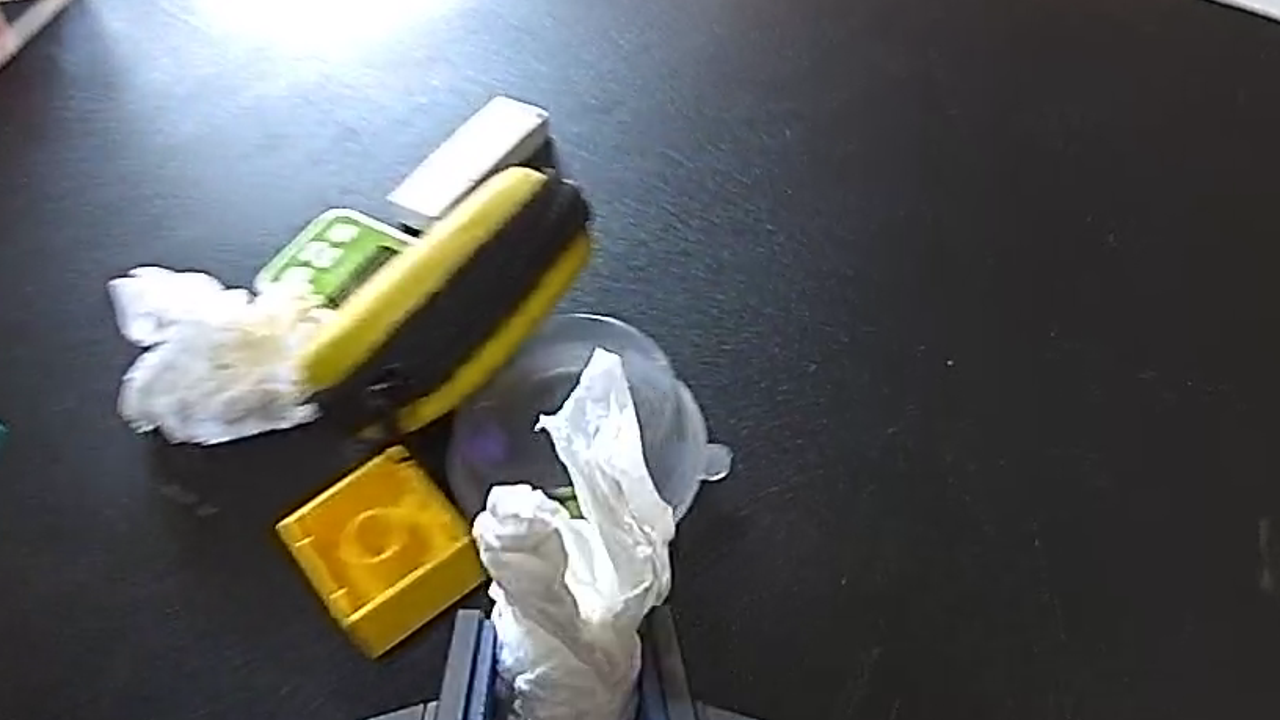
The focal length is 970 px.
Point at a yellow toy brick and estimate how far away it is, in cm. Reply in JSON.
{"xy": [385, 552], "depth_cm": 20.6}
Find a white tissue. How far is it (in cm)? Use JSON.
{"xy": [576, 589], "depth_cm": 10.3}
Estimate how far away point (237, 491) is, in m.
0.243
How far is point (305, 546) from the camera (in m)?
0.202
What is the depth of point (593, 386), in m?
0.137
